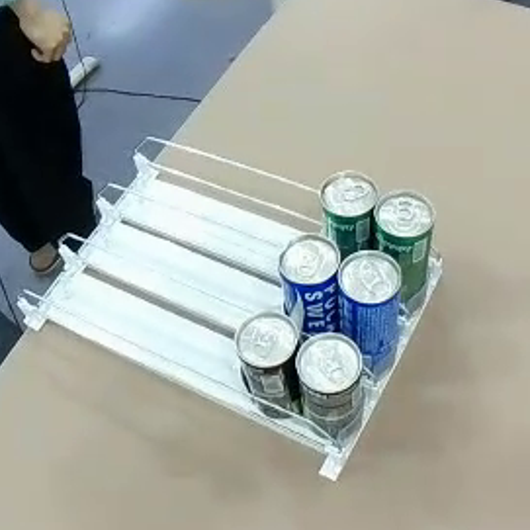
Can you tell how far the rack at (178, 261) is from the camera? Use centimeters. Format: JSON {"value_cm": 76.4}
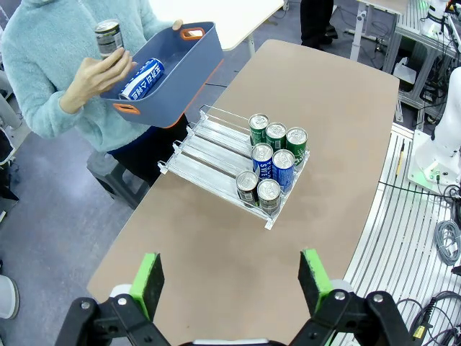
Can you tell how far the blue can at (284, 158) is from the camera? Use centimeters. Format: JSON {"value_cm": 58.0}
